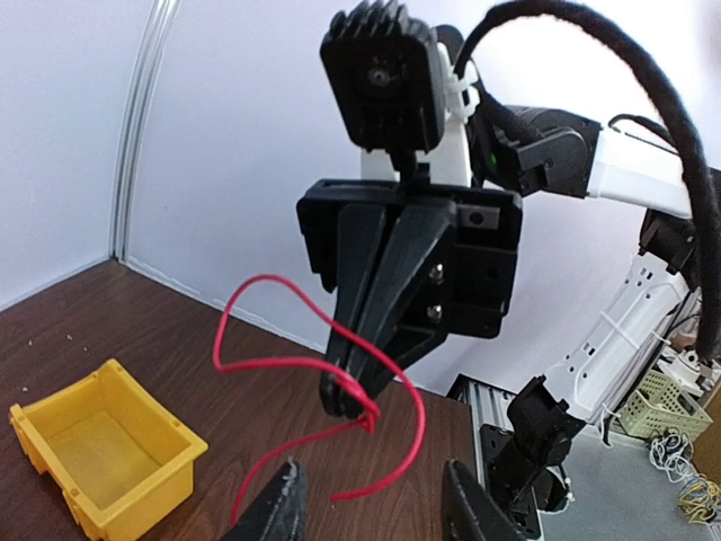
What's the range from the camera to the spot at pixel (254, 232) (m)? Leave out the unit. 0.61
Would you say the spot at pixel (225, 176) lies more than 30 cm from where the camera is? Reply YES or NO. YES
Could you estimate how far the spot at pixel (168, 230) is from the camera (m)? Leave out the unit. 0.63
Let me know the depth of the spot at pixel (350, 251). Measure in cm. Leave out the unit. 14
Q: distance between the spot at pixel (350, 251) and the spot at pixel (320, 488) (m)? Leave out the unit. 0.32
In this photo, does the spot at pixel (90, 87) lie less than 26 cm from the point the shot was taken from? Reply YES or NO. NO
